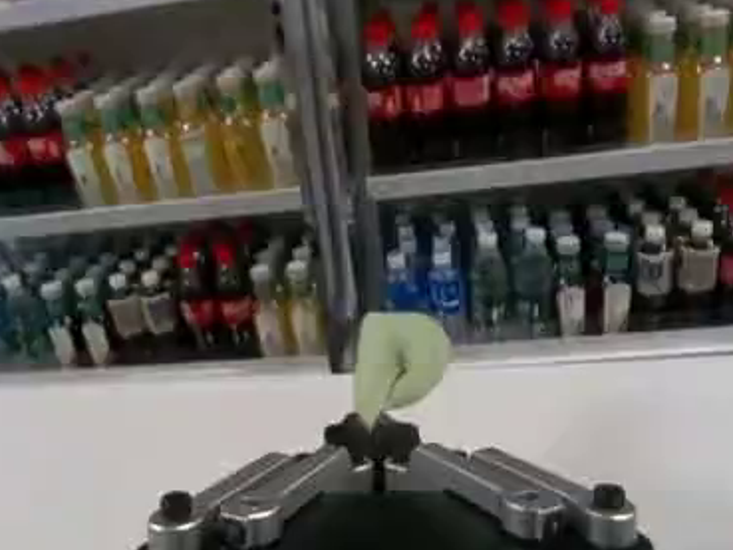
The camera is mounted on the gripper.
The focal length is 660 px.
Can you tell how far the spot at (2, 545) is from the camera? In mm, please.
Roughly 345 millimeters.
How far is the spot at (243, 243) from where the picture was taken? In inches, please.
Roughly 50.7 inches.
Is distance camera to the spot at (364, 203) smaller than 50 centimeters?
No.
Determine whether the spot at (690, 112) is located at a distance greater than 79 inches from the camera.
No.
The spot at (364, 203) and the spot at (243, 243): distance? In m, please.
Roughly 0.288 meters.
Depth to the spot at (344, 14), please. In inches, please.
Roughly 41.3 inches.
